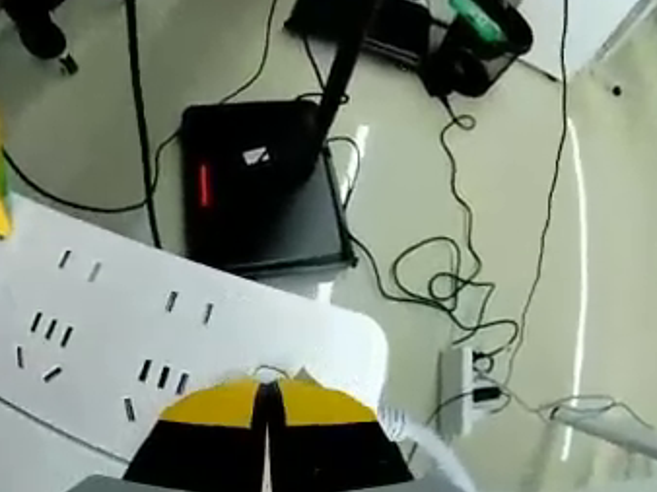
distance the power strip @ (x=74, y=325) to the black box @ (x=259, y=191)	81 cm.
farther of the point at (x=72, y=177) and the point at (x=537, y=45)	The point at (x=537, y=45).
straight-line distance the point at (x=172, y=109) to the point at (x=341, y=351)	104 cm.
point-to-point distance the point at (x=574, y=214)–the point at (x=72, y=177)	153 cm.
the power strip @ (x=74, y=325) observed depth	11 cm.
